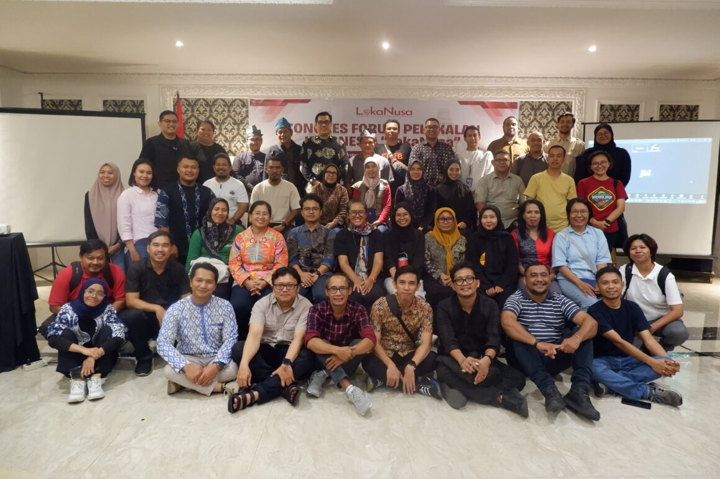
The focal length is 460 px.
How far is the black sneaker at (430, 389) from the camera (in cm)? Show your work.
Edges: (416, 385), (441, 393)
Physical span parallel to the image plane: about 17.4 cm
Apparent span = sqrt((441 - 416)^2 + (393 - 385)^2) = 26 px
Depth = focal length * physical span / apparent span = 460 * 17.4 / 26 = 307.8 cm
